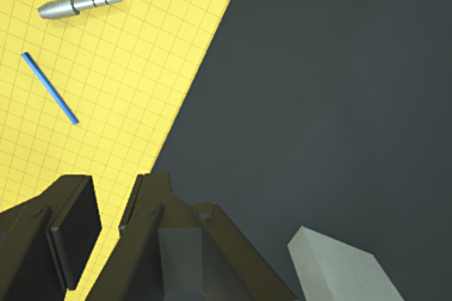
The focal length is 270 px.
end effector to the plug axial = 4 inches.
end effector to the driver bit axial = 4 inches.
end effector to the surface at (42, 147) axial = 4 inches.
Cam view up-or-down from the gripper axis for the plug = Up.
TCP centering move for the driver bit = Left by 3 inches, then up by 0 inches.
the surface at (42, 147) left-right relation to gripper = Left.
